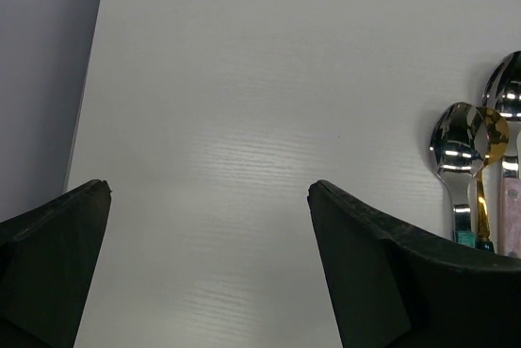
If we only count the gripper's forward direction, how far is the silver spoon at x=503, y=89 from the fingertips, in inches? Digits only.
=> 4.8
What lateral offset separates the silver spoon at x=503, y=89 from the gripper's fingertips, in inches?
=> 8.6 to the right
